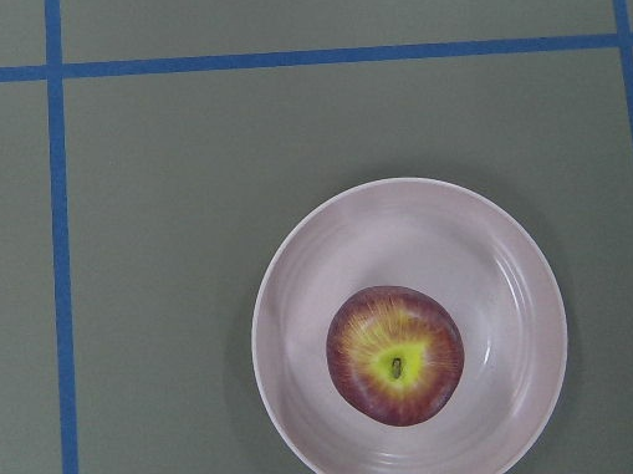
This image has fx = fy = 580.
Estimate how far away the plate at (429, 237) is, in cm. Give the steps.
True span ≈ 20.3 cm
Opposite edges: (253, 325), (565, 325)
Span in the image = 565 - 253 = 312 px
Depth = focal length * true span / span in the image = 580 * 20.3 / 312 = 37.7 cm
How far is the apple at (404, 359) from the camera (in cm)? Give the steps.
True span ≈ 7.6 cm
Opposite edges: (330, 322), (455, 385)
Span in the image = sqrt((455 - 330)^2 + (385 - 322)^2) = 140 px
Depth = focal length * true span / span in the image = 580 * 7.6 / 140 = 31.5 cm
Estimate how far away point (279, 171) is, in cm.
39.7
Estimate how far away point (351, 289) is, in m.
0.39
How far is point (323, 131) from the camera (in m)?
0.40
